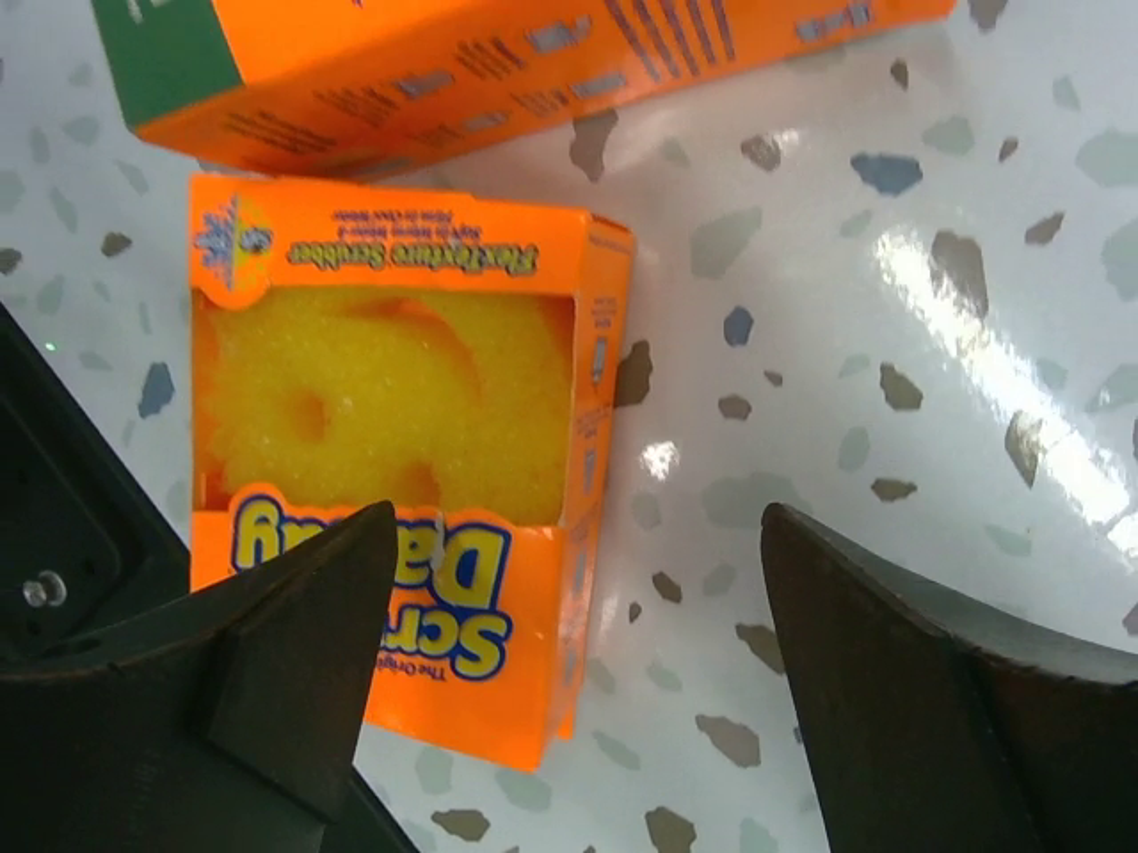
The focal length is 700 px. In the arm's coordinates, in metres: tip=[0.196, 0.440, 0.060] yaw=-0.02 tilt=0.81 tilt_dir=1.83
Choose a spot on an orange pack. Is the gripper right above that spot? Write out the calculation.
Orange pack: pixel (409, 347)
Going straight down, the gripper lands at: (595, 507)
Error right in the image ≈ -0.041 m
Error up in the image ≈ 0.037 m
Image right, in the arm's axes = (cos(yaw), sin(yaw)) = (cos(-0.02), sin(-0.02)) = (1.000, -0.020)
Image up, in the arm's axes = (-sin(yaw), cos(yaw)) = (0.020, 1.000)
Move = error right · image right + error up · image up = -0.041 · (1.000, -0.020) + 0.037 · (0.020, 1.000) = (-0.040, 0.038) m
New position = tip + move = (0.196, 0.440) + (-0.040, 0.038) = (0.156, 0.478) m
Distance to move = √((-0.040)² + 0.038²) = 0.055 m
Lined up (within 0.02 m)? 0.055 ≥ 0.02, so no
